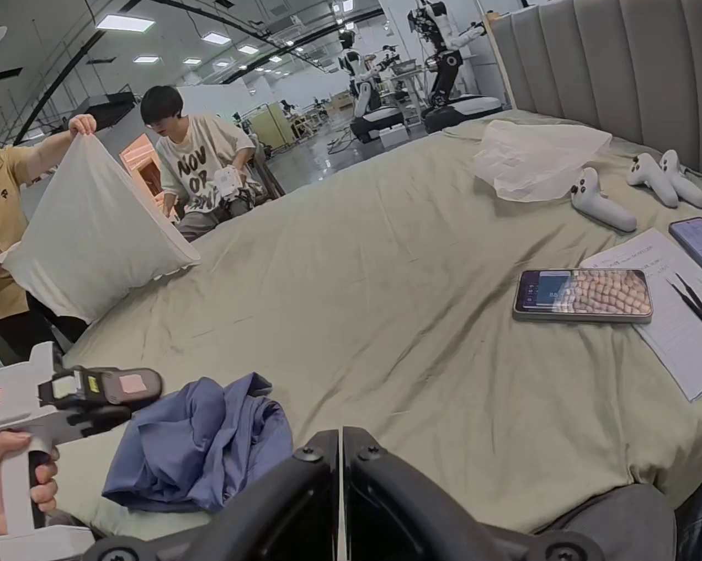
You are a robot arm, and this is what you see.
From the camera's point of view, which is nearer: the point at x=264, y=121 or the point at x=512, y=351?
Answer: The point at x=512, y=351.
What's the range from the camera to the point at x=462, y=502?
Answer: 18.0 centimetres.
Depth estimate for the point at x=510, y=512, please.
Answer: 15.9 centimetres.
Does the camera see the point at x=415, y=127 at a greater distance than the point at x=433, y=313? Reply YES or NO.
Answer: YES.
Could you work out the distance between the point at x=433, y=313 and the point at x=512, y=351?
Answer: 10.8 centimetres.
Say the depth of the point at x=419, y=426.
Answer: 24.9 centimetres.
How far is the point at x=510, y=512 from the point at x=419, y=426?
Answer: 10.8 centimetres.
